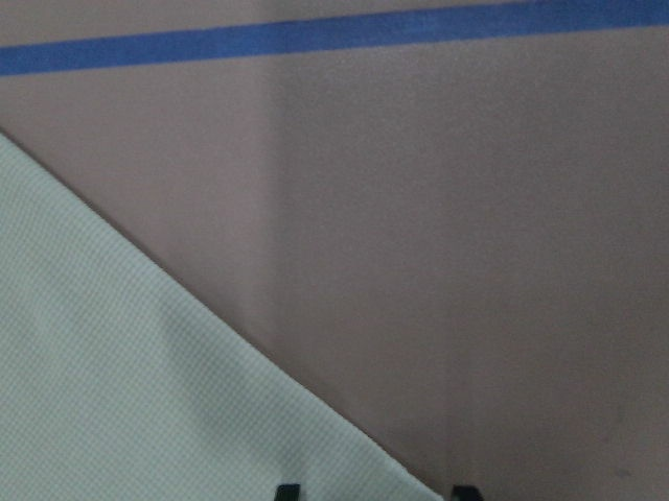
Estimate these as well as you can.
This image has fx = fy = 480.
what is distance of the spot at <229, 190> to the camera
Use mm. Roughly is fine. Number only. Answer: 160
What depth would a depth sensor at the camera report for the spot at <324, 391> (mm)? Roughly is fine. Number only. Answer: 160
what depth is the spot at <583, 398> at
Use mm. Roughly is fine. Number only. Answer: 149
